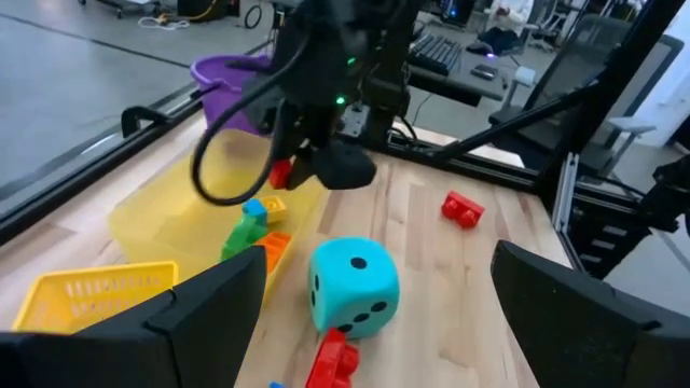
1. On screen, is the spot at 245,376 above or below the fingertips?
below
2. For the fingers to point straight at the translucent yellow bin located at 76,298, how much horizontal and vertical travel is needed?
10.3 in to the left, then 5.5 in down
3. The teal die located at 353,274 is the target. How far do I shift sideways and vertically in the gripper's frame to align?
0.2 in to the left, then 5.2 in down
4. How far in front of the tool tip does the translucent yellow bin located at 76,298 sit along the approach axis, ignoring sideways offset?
6.7 in
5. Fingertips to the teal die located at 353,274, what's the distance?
9.5 in
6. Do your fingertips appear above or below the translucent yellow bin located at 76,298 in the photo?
above
